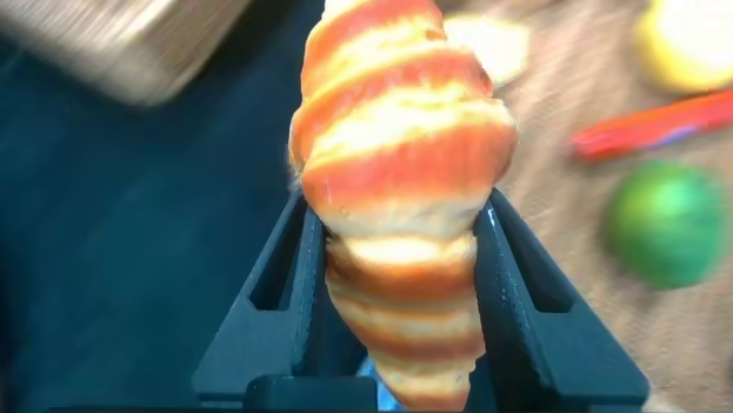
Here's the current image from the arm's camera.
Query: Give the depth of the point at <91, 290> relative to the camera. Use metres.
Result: around 0.229 metres
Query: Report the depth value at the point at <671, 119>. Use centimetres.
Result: around 27.3 centimetres
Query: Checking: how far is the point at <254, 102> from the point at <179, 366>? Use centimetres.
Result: around 17.6 centimetres
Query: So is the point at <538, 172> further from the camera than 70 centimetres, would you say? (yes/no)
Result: no
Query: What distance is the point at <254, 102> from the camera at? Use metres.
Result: around 0.265 metres
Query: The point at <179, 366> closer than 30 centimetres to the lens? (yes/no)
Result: yes
